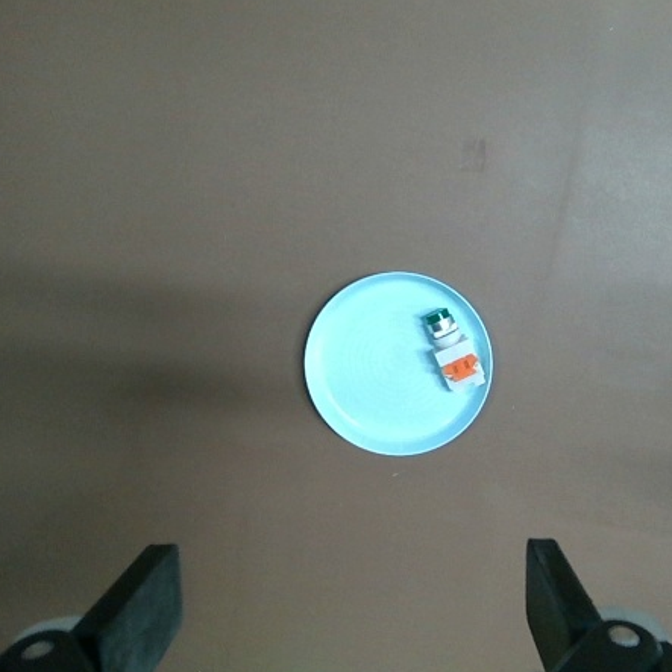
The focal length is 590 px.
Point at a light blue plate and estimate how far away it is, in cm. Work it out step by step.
Location: (376, 386)
Edge pixels: (305, 364), (492, 364)
Span in pixels = 492 - 305 = 187 px
Real span ≈ 18.5 cm
Distance = focal length · real span / span in pixels = 590 · 18.5 / 187 = 58.4 cm
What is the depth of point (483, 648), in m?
0.64
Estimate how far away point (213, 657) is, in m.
0.66
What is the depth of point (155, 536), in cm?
63.3
